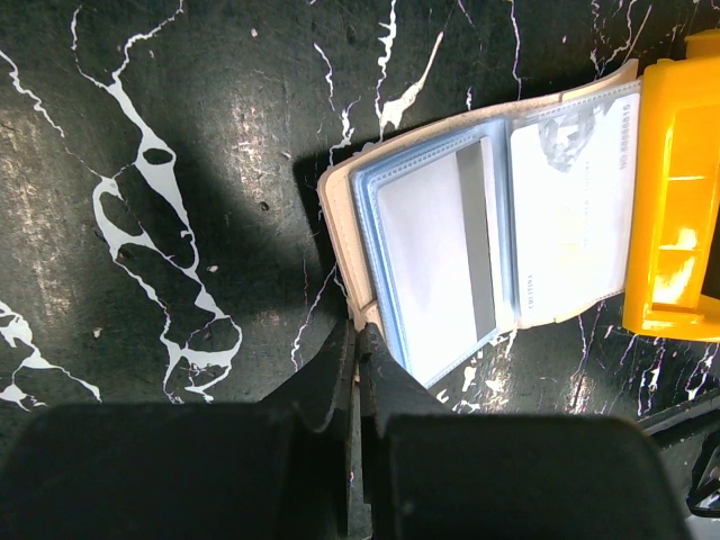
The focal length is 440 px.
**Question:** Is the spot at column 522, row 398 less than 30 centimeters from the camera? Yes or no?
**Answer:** yes

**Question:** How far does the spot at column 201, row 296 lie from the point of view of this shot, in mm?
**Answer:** The spot at column 201, row 296 sits about 143 millimeters away.

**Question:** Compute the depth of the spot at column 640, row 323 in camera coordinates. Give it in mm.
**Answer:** It's about 203 millimeters away.

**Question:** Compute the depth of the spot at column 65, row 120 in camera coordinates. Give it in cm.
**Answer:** It's 11.1 centimeters away.

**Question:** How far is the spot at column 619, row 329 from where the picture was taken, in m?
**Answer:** Its depth is about 0.254 meters.

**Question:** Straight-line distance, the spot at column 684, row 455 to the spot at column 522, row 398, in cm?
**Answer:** roughly 23.6 centimeters

